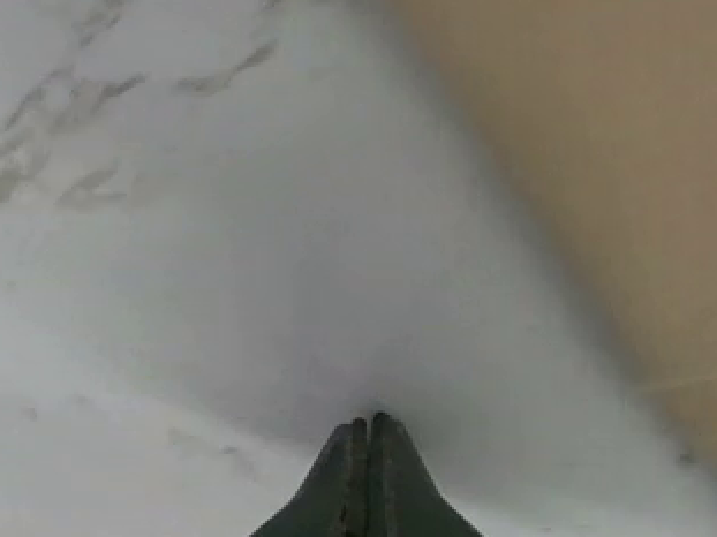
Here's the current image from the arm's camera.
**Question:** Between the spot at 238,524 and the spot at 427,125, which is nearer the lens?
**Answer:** the spot at 427,125

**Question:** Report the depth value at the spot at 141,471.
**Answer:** ~7.0 inches

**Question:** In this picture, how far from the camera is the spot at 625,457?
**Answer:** ~5.3 inches

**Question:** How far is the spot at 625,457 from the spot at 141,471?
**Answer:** ~3.7 inches

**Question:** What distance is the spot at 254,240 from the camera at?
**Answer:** ~5.5 inches

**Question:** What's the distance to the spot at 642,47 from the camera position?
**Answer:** ~4.1 inches

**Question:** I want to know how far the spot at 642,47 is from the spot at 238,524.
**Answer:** ~4.7 inches

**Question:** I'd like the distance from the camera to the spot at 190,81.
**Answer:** ~5.1 inches

